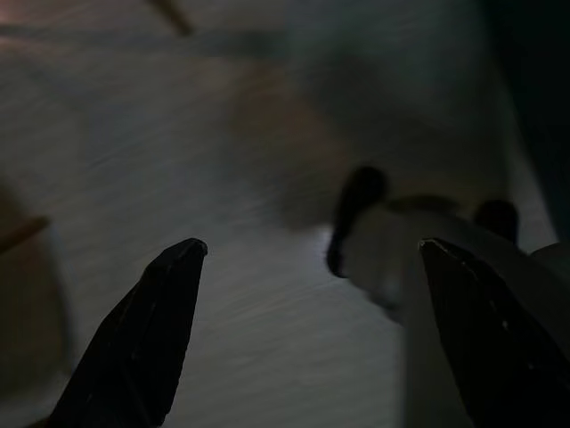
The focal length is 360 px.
[request] Range to the spot at pixel column 153, row 265? Roughly is fine.
[reply] 8 centimeters
[request] How far is the spot at pixel column 329, row 231 away from the spot at pixel column 320, row 248? Roughly is fine.
[reply] 3 centimeters
[request] What is the distance between the spot at pixel column 443, row 250 and the spot at pixel column 132, row 382, measured point to point? Roughly is fine.
[reply] 8 centimeters
[request] Is it the case that the spot at pixel column 329, row 231 lies farther from the camera than the spot at pixel column 133, row 392? Return a boolean.
[reply] true
[request] Let me check the distance from the spot at pixel column 133, row 392 to the spot at pixel column 153, row 265. Roughly is fine.
[reply] 3 centimeters
